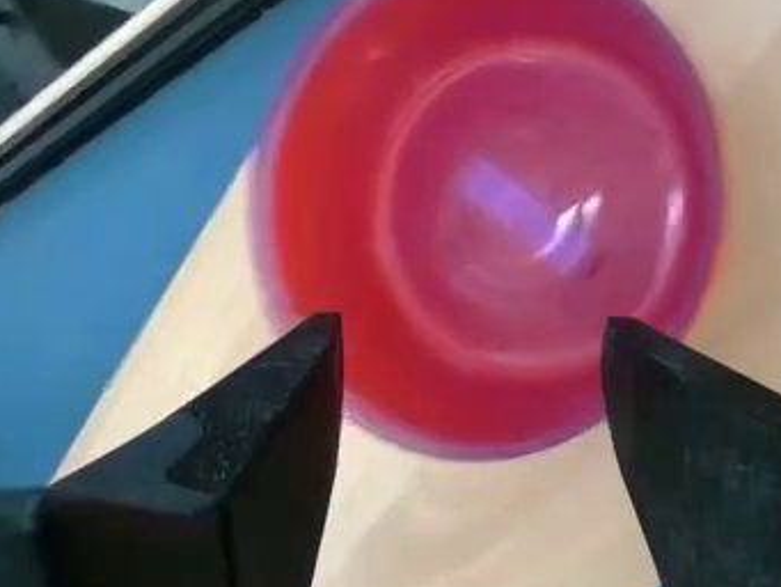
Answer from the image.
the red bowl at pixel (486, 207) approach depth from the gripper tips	11.2cm
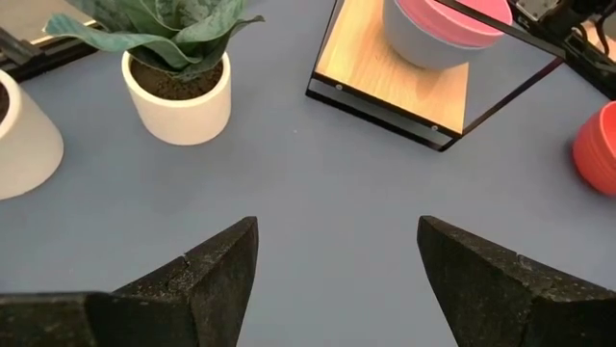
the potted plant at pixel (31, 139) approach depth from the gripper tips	14.9cm
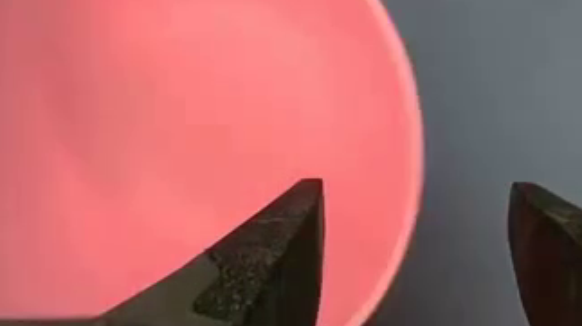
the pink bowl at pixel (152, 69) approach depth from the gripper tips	12.0cm
